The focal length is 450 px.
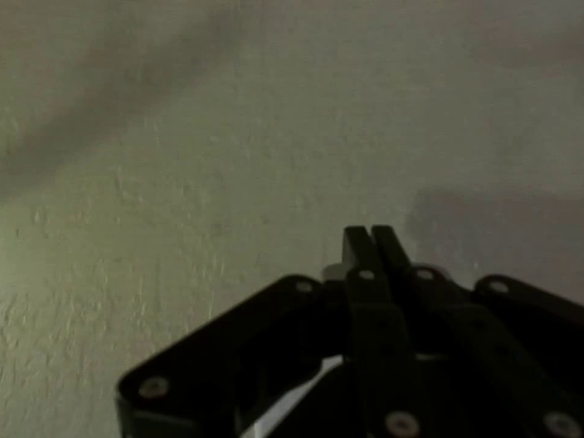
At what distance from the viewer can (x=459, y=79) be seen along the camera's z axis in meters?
0.246

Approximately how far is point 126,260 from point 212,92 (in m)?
0.126

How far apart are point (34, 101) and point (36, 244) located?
5.72 inches

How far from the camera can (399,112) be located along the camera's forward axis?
9.81 inches

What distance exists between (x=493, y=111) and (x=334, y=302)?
162 millimetres

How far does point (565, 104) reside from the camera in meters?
0.221

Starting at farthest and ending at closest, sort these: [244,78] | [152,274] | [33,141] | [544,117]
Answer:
[33,141] > [244,78] > [152,274] > [544,117]

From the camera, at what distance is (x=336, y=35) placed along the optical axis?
0.955 ft

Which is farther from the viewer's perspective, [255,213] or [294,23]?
[294,23]

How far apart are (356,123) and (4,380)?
25.3 cm

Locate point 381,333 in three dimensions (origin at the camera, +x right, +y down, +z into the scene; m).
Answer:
(0.019, 0.024, 0.095)

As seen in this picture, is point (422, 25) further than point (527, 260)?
Yes

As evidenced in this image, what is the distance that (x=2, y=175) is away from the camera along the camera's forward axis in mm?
346

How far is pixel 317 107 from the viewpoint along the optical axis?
27.0 cm

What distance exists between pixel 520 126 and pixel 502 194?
0.128ft

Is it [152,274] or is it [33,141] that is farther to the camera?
[33,141]

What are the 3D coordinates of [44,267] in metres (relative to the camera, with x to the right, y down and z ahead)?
(-0.160, 0.031, 0.288)

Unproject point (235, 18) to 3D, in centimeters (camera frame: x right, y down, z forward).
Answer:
(-4.2, -14.9, 33.2)

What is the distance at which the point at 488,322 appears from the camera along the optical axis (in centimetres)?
9.9

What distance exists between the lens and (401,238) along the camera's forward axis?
0.718 ft

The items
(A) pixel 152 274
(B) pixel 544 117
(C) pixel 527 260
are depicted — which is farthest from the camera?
(A) pixel 152 274

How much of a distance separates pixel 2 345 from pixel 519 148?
31.3 cm

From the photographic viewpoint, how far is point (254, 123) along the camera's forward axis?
28.1cm
